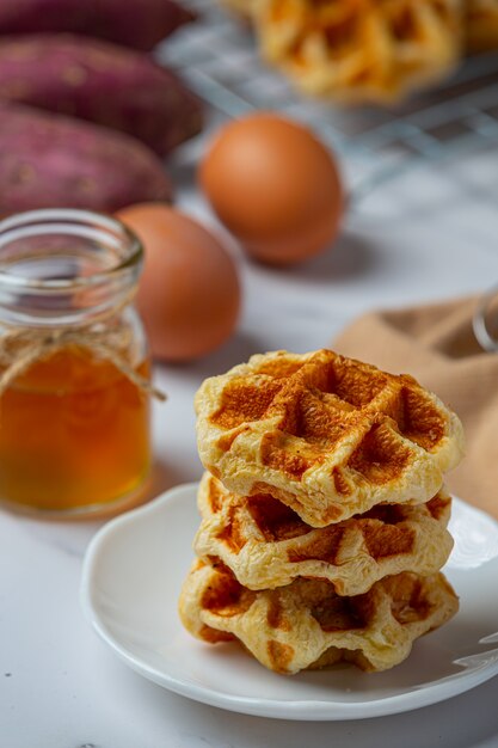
length estimate for the golden brown waffle at pixel 315,619: 6.6 cm.
the golden brown waffle at pixel 315,619 distance from lens: 48.5 cm.
depth to the brown egg at pixel 183,283: 62.3 cm.
